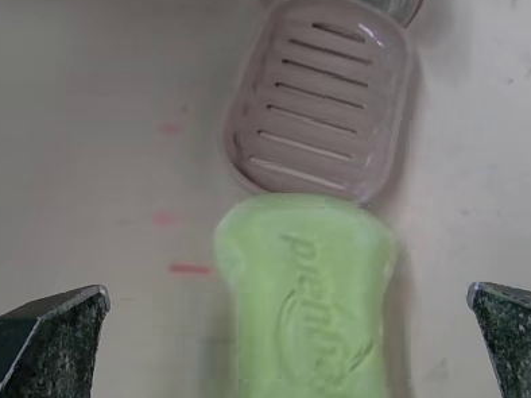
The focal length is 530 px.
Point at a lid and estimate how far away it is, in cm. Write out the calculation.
Location: (314, 119)
Opposite edges: (243, 76), (405, 123)
Size in pixels = √((405 − 243)² + (123 − 76)²) = 169 px
Physical size ≈ 6.3 cm
Distance from the camera = focal length × physical size ÷ size in pixels = 530 × 6.3 ÷ 169 = 19.8 cm
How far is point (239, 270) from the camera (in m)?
0.144
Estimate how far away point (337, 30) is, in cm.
21.2
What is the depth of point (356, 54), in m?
0.209
